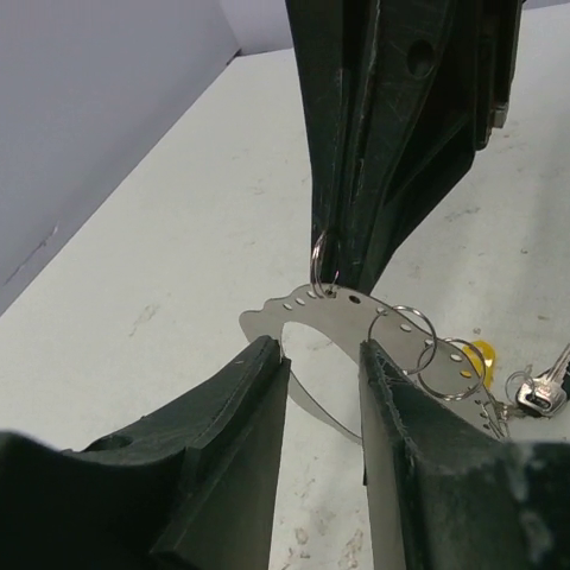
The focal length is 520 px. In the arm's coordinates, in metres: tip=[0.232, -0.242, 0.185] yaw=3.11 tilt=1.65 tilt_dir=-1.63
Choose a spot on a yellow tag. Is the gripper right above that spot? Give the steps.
Yellow tag: at (487, 353)
Spot straight below the gripper: (431, 546)
Gap right in the picture ≈ 0.050 m
Gap up in the picture ≈ 0.112 m
Picture right, in the arm's axes = (cos(yaw), sin(yaw)) = (cos(3.11), sin(3.11)) = (-1.000, 0.032)
Picture up, in the arm's axes = (-sin(yaw), cos(yaw)) = (-0.032, -1.000)
Move = gap right × picture right + gap up × picture up = 0.050 × (-1.000, 0.032) + 0.112 × (-0.032, -1.000) = (-0.054, -0.110) m
Goal = tip + move = (0.232, -0.242) + (-0.054, -0.110) = (0.178, -0.352) m
Distance to move = √((-0.054)² + (-0.110)²) = 0.123 m
Lined up (within 0.02 m)? 0.123 ≥ 0.02, so no
